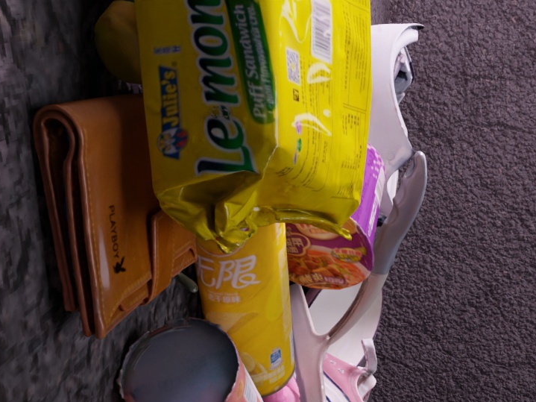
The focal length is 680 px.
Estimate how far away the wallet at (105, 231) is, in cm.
35.9
